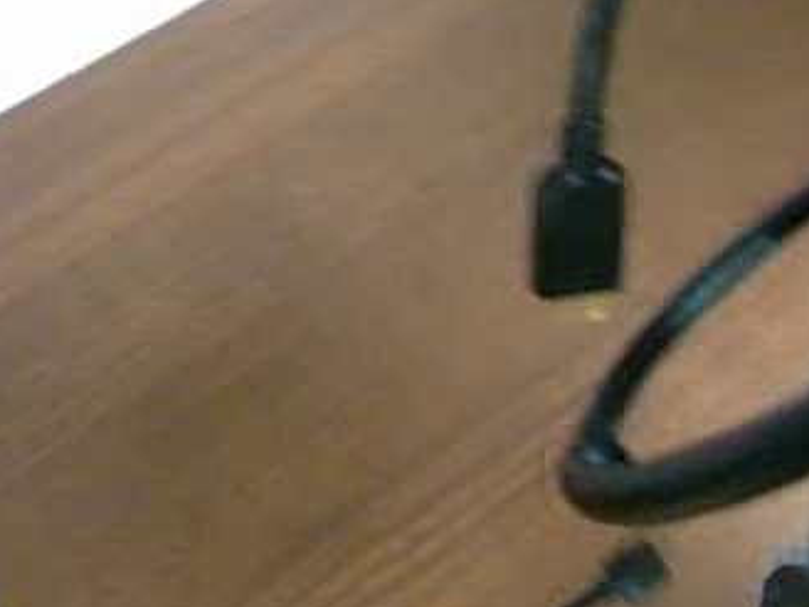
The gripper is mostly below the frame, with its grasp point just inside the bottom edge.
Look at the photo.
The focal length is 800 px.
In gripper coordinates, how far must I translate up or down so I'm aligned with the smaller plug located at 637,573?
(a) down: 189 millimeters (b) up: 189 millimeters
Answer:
a
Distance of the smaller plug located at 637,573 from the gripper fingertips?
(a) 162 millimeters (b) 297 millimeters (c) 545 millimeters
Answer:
b
